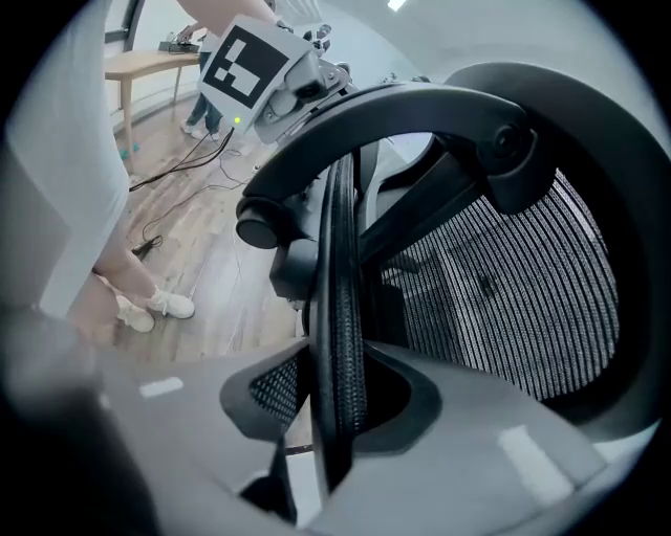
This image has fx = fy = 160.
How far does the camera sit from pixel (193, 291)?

0.672 meters

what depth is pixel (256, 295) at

0.880 meters

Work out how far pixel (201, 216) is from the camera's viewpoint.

0.830 meters

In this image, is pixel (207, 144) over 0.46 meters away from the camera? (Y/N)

Y

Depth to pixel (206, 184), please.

0.908 meters

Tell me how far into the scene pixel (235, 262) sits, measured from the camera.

0.875 meters

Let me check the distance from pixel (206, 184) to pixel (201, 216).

0.298 meters

